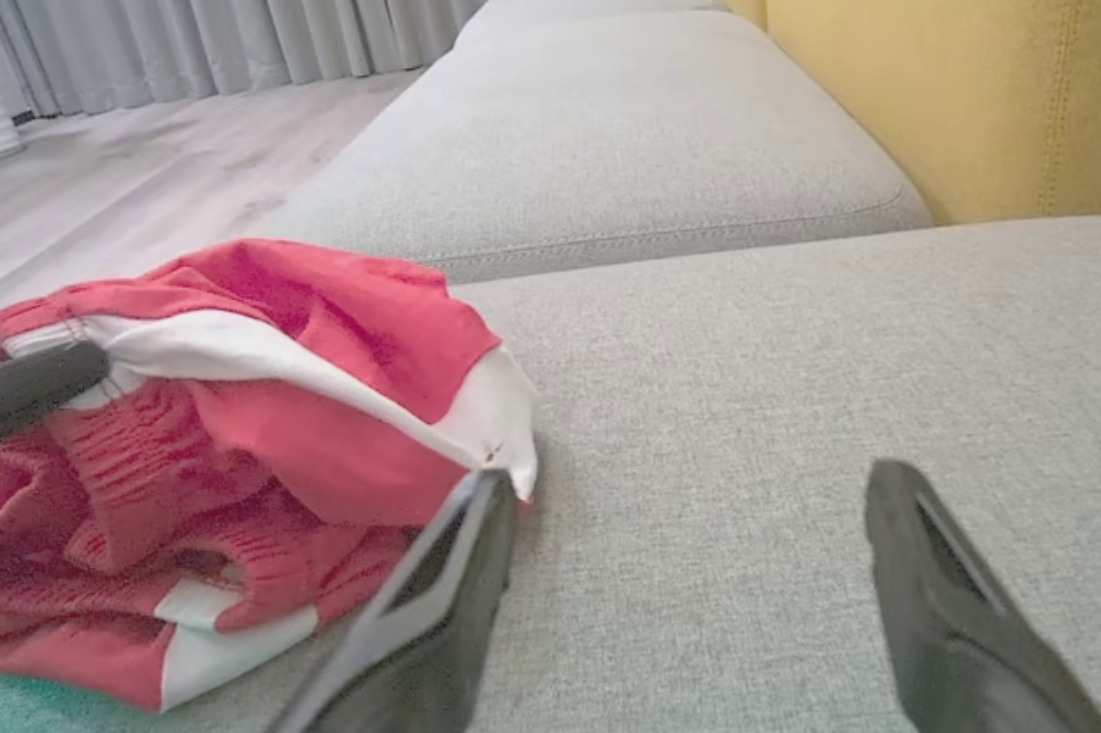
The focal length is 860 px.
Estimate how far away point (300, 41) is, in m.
3.383
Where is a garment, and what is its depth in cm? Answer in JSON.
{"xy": [174, 526], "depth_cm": 22.1}
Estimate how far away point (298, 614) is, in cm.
22.9
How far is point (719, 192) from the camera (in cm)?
65.1
